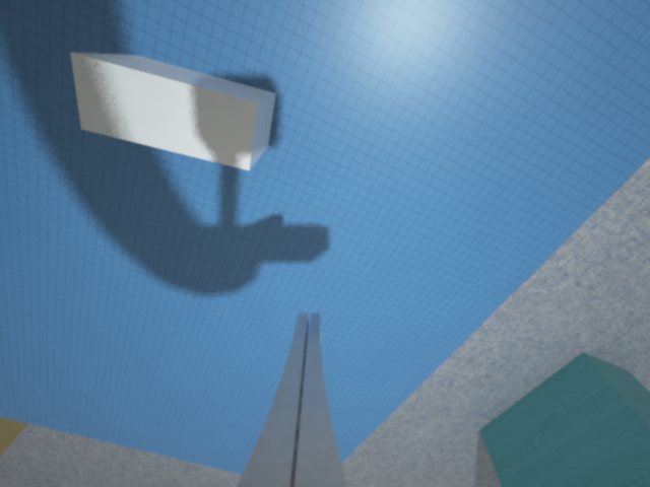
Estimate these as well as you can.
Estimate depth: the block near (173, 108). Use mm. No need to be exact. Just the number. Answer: 176
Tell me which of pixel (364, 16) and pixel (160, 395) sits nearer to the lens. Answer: pixel (364, 16)
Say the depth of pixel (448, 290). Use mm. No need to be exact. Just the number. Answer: 318
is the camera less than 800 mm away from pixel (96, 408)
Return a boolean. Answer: True
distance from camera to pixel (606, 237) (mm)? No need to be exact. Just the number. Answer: 1138
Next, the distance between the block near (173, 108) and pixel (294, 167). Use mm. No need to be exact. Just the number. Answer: 102
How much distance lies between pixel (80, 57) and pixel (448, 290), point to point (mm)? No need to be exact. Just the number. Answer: 334
